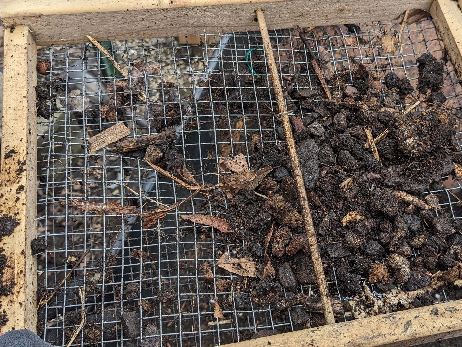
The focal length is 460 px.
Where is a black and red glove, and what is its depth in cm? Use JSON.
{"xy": [6, 338], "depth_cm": 36.4}
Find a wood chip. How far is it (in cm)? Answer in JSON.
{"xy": [101, 206], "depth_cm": 45.5}
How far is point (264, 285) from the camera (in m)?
0.438
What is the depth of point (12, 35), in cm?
46.4
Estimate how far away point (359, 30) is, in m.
0.585
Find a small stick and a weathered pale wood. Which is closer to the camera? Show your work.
Small stick: pixel (296, 168), depth ≈ 43.8 cm
Weathered pale wood: pixel (222, 10), depth ≈ 50.6 cm
Depths: 43.8 < 50.6
Closer to the camera: small stick
